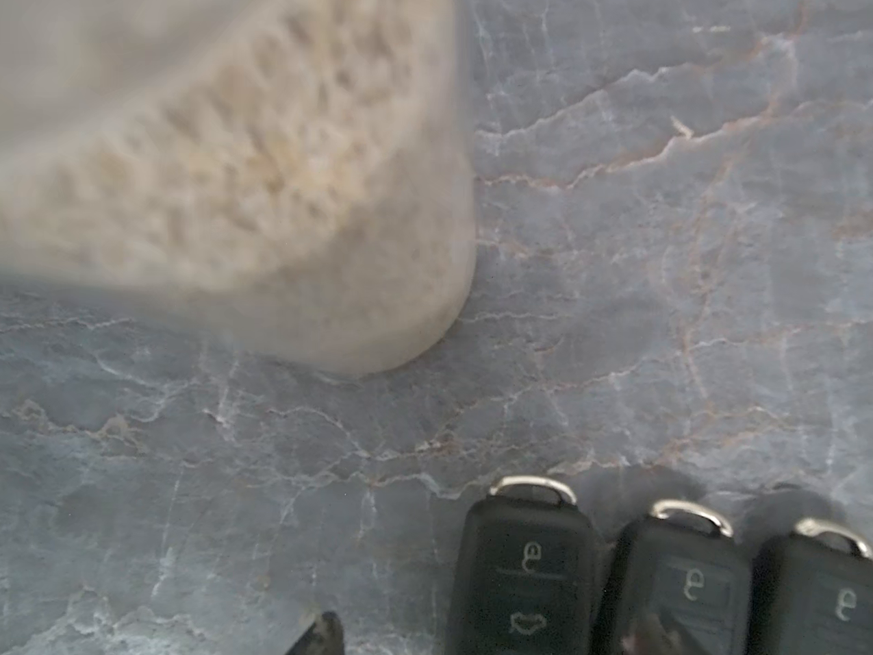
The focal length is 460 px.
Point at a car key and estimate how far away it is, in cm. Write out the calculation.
Pixel: (525, 576)
Endpoints: (448, 621), (589, 639)
Apparent size = sqrt((589 - 448)^2 + (639 - 621)^2) = 142 px
Real size: about 3.3 cm
Distance = focal length * real size / apparent size = 460 * 3.3 / 142 = 10.7 cm
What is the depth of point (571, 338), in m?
0.128
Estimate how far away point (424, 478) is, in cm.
12.4
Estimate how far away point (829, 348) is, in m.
0.130
